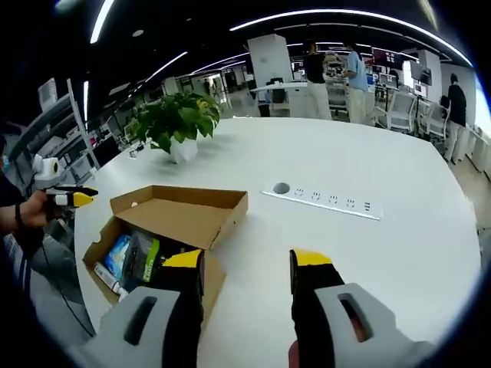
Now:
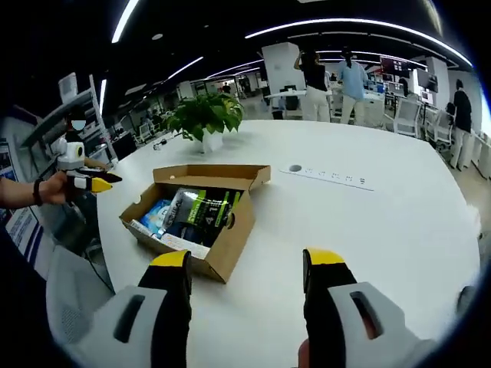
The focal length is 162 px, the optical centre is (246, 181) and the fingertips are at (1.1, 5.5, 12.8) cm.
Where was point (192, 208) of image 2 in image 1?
[146, 263]
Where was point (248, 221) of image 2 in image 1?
[219, 277]
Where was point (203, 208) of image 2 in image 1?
[159, 263]
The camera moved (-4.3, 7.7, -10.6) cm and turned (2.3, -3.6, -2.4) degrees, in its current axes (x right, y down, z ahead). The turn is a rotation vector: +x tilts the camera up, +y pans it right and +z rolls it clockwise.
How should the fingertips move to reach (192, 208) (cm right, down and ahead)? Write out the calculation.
Same point in image 1: (146, 263)
Lens distortion: too large to triangulate
Depth by eye ≈ 30.5 cm
Right of the camera ≈ -10.7 cm
Down from the camera ≈ 5.5 cm
From the fingertips = (right, down, depth) − fingertips = (-10.7, 5.5, 30.5) − (1.1, 5.5, 12.8) = (-11.8, 0.0, 17.7) cm
Between the fingers? no
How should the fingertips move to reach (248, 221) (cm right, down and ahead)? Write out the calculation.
Same point in image 1: (219, 277)
Lens distortion: too large to triangulate
Depth by eye ≈ 30.9 cm
Right of the camera ≈ 0.5 cm
Down from the camera ≈ 7.9 cm
From the fingertips = (right, down, depth) − fingertips = (0.5, 7.9, 30.9) − (1.1, 5.5, 12.8) = (-0.6, 2.4, 18.1) cm
Between the fingers? no
